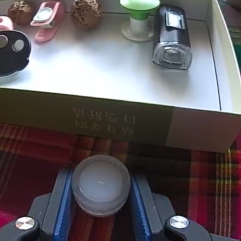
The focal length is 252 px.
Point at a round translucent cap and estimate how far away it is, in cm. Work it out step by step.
Location: (100, 189)
Endpoints: (100, 154), (100, 217)
Size in the image = 217 - 154 = 63 px
True size ≈ 2.9 cm
Depth = focal length · true size / size in the image = 252 · 2.9 / 63 = 11.6 cm
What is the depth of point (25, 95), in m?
0.128
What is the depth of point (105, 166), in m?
0.115
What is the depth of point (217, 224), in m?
0.107
